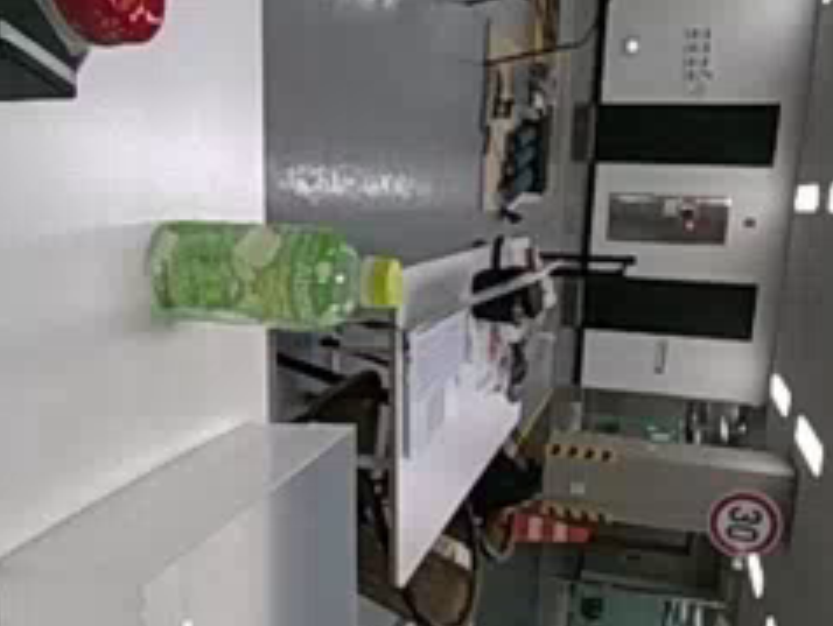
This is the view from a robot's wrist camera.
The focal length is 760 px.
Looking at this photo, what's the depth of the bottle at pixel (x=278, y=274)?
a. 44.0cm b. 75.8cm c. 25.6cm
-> a
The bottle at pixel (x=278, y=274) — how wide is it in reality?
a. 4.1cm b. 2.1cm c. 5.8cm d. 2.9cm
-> c
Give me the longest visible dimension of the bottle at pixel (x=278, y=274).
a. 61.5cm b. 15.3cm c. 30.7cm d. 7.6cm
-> b
